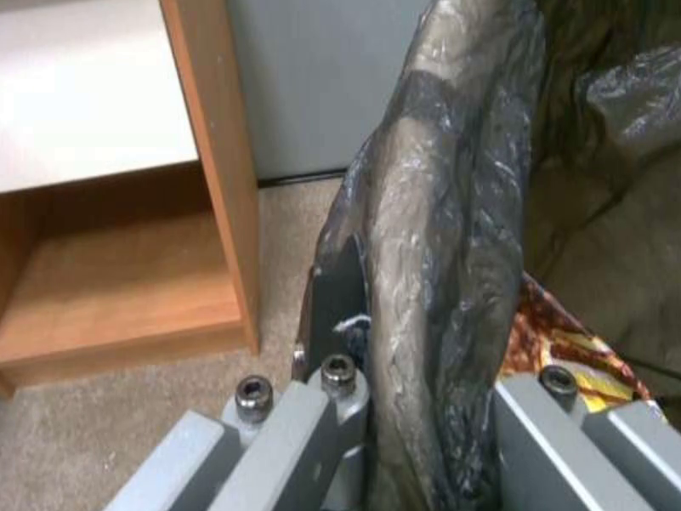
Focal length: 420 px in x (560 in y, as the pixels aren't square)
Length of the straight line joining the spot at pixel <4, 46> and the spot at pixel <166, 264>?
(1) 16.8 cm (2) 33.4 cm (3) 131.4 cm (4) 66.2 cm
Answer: (2) 33.4 cm
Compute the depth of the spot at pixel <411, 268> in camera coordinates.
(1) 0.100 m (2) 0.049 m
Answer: (1) 0.100 m
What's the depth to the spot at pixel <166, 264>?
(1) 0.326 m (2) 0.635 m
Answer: (2) 0.635 m
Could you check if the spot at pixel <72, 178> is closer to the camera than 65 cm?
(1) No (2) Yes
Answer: (2) Yes
